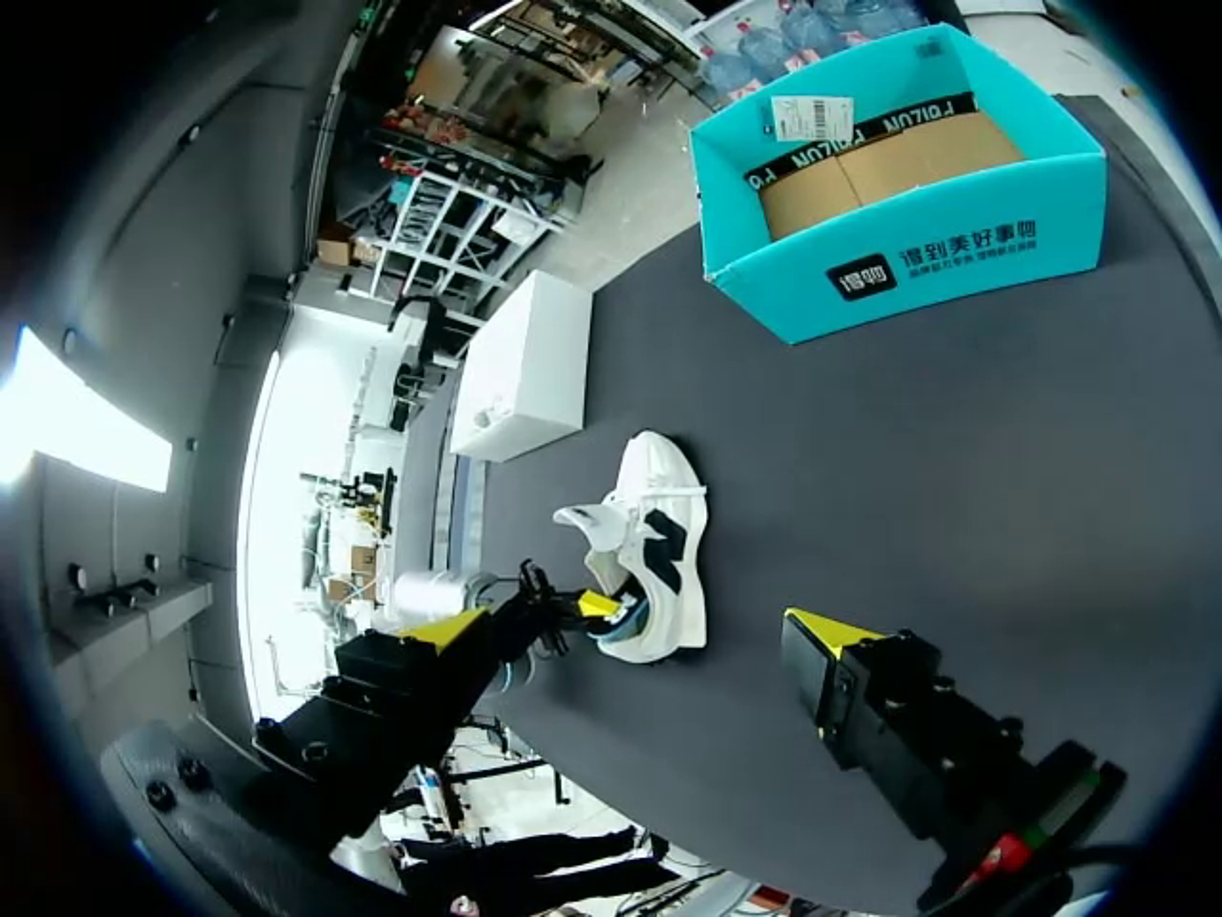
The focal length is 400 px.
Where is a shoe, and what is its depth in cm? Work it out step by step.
Pixel: (642, 533)
Endpoints: (589, 568), (703, 528)
Size in pixels = √((703 − 589)² + (568 − 528)²) = 121 px
Actual size ≈ 14.1 cm
Depth = focal length × actual size ÷ size in pixels = 400 × 14.1 ÷ 121 = 46.6 cm
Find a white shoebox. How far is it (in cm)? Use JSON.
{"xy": [524, 373], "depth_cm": 64.2}
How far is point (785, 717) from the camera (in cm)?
35.2
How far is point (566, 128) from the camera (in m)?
3.379
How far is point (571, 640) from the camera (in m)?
0.653
